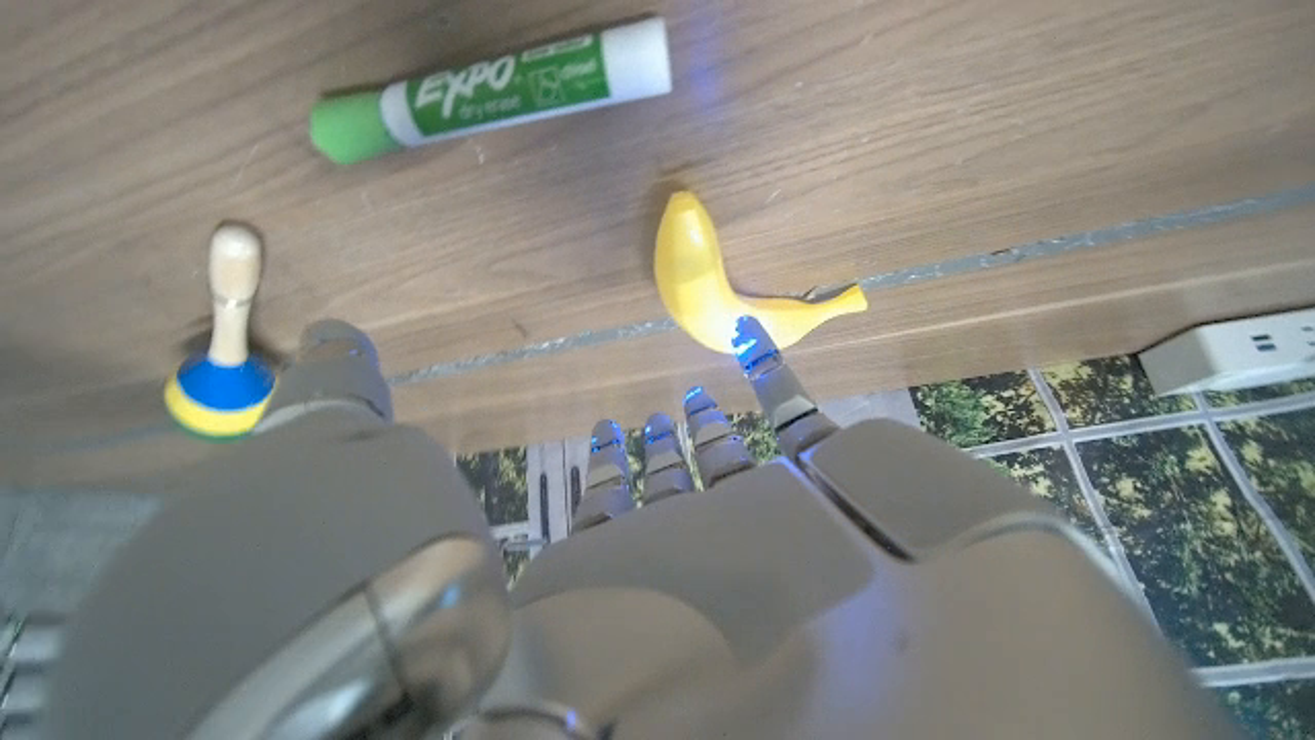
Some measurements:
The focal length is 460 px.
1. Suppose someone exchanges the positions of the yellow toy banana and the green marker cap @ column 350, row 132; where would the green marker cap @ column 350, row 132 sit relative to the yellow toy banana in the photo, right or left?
right
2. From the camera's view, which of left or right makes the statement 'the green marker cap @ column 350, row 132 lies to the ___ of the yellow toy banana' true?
left
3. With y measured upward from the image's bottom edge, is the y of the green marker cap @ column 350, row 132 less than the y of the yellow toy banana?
no
